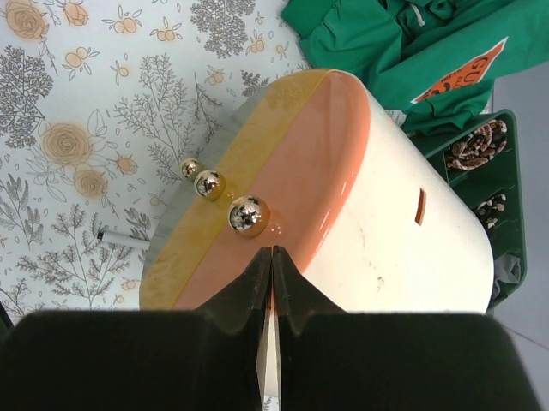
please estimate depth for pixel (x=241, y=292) 3.6 inches
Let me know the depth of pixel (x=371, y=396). 1.1 inches
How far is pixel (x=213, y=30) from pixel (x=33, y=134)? 7.9 inches
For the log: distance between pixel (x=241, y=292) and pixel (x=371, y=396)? 2.5 inches
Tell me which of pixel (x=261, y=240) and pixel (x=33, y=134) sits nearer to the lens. Pixel (x=261, y=240)
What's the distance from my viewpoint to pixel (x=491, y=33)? 13.7 inches
